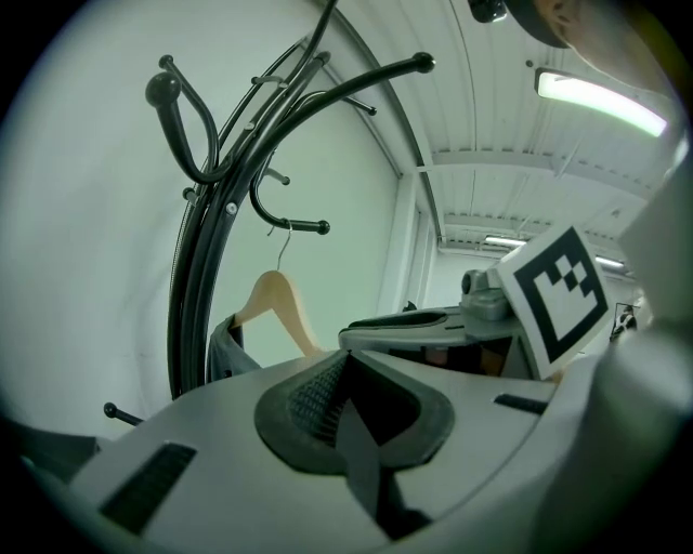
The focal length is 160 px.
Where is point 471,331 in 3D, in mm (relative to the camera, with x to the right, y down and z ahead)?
(69, 31, 75)

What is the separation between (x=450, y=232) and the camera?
3.714m

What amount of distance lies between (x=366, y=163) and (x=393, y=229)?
0.821 m

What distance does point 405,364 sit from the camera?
8.6cm

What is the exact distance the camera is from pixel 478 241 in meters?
3.743

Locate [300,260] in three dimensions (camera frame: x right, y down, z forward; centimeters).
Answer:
(-23.6, -7.6, 79.5)

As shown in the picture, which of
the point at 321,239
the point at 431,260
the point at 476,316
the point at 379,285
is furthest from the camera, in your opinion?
the point at 431,260

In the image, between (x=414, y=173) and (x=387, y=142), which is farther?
(x=414, y=173)

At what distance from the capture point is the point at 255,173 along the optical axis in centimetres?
15.1

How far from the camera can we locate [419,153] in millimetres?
1583

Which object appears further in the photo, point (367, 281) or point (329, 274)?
point (367, 281)

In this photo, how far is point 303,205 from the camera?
763 millimetres

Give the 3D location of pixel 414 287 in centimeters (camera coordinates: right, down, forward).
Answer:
(113.3, 20.4, 267.4)

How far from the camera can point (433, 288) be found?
421.9 centimetres

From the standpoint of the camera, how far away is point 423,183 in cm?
215.8

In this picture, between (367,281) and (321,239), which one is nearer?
(321,239)

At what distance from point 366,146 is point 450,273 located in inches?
160.76

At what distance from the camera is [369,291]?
1.519 m

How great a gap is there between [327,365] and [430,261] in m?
3.735

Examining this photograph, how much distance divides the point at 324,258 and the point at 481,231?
3.881 meters

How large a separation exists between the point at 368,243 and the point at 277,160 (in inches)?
38.20

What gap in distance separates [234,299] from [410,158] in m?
2.101

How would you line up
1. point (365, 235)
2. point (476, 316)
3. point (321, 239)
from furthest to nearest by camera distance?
point (365, 235) → point (321, 239) → point (476, 316)
